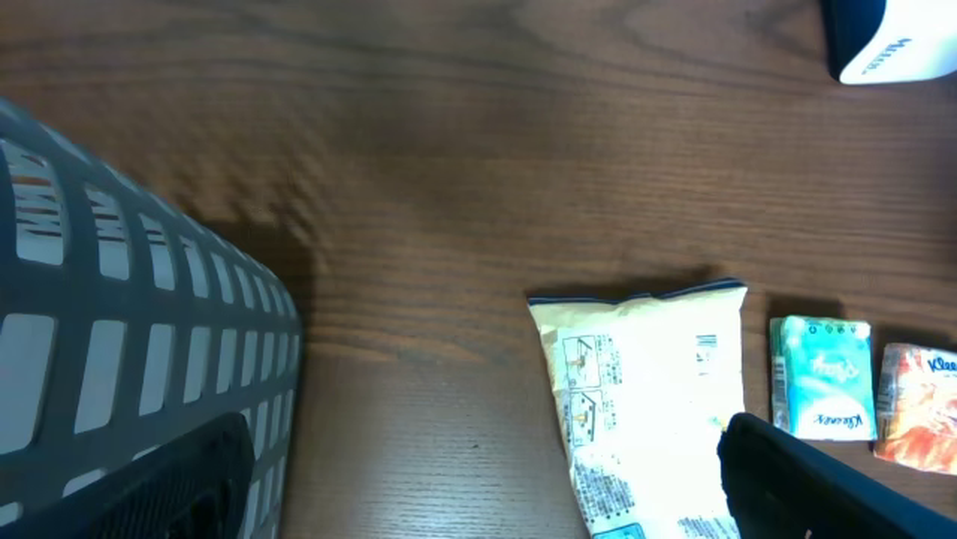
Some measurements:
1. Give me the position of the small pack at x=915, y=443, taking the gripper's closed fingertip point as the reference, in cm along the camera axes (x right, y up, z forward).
(26.4, -7.1, 19.6)
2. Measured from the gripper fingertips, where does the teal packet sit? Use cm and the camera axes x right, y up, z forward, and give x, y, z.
(20.8, -3.9, 19.6)
